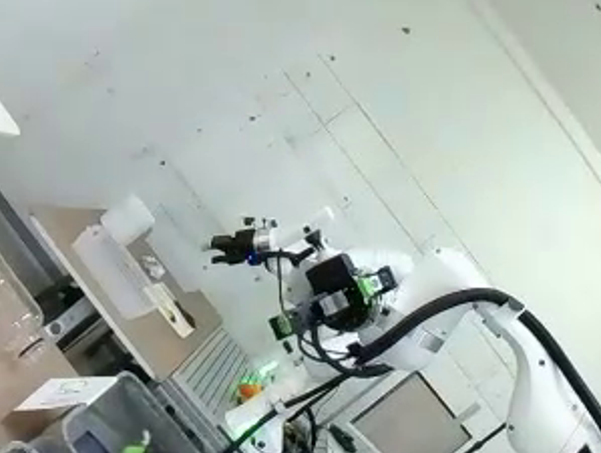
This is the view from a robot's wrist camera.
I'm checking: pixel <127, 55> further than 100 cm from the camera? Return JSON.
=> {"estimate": true}
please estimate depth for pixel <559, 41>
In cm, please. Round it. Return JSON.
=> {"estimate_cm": 289}
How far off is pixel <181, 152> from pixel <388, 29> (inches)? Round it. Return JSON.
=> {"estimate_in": 42}
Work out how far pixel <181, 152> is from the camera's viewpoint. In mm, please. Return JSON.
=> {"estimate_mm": 3227}
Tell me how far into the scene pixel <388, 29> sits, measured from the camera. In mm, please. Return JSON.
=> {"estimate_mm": 3203}
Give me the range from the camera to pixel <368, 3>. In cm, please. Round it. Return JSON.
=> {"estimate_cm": 321}
